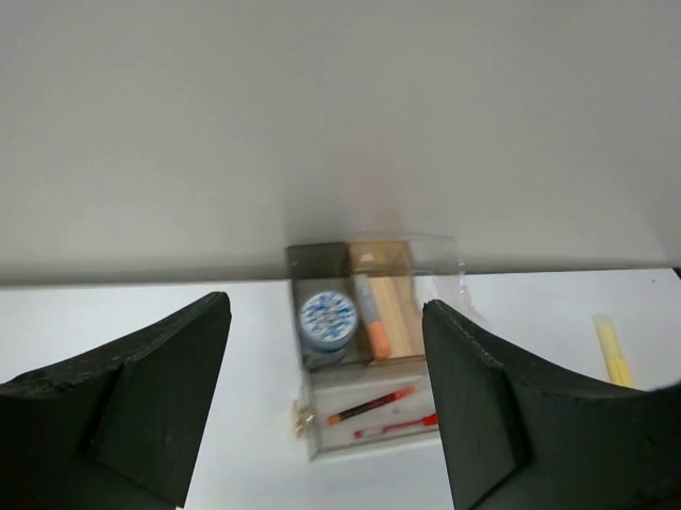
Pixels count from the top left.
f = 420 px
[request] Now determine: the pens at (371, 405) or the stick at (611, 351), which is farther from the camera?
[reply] the stick
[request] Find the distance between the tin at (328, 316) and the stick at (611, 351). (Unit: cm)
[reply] 43.5 cm
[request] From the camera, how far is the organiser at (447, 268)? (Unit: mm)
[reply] 597 mm
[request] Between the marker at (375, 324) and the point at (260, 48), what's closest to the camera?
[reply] the point at (260, 48)
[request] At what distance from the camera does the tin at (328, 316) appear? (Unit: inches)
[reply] 18.2 in
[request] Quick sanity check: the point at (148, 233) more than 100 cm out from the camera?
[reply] no
